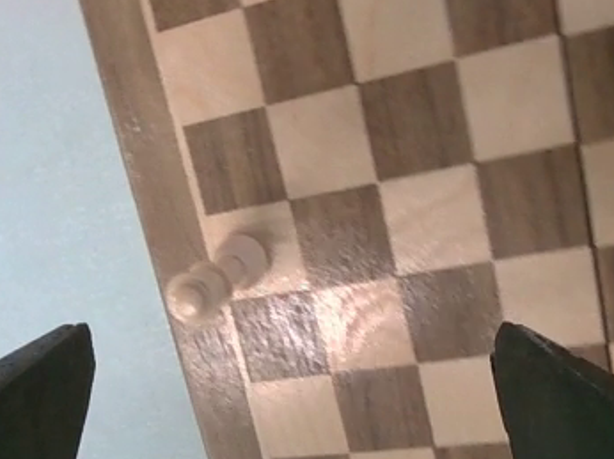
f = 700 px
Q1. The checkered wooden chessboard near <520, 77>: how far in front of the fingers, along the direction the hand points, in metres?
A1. 0.083 m or so.

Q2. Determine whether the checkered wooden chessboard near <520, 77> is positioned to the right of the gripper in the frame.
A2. yes

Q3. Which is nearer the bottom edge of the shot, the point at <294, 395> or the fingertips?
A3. The point at <294, 395> is nearer the bottom of the shot than the fingertips.

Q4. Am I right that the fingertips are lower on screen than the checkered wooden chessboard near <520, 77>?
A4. Yes.

